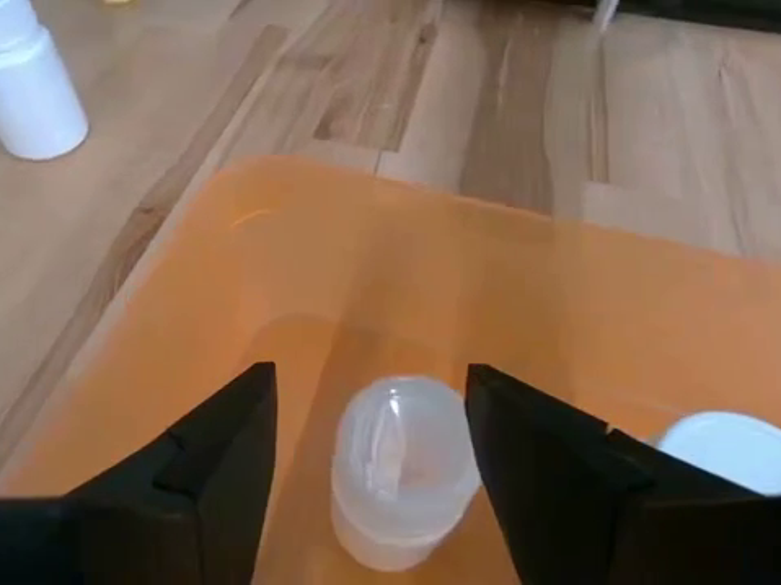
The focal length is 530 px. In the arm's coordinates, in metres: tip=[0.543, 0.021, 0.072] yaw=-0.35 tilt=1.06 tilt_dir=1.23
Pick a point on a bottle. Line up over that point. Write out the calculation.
Bottle: pixel (5, 57)
Spot straight below the gripper: (376, 408)
Error right in the image ≈ -0.144 m
Error up in the image ≈ 0.155 m
Image right, in the arm's axes = (cos(yaw), sin(yaw)) = (cos(-0.35), sin(-0.35)) = (0.939, -0.343)
Image up, in the arm's axes = (-sin(yaw), cos(yaw)) = (0.343, 0.939)
Move = error right × image right + error up × image up = -0.144 × (0.939, -0.343) + 0.155 × (0.343, 0.939) = (-0.082, 0.195) m
Goal = tip + move = (0.543, 0.021) + (-0.082, 0.195) = (0.461, 0.216) m
Distance to move = √((-0.082)² + 0.195²) = 0.212 m
Lined up before the move (within 0.02 m)? 0.212 ≥ 0.02, so no
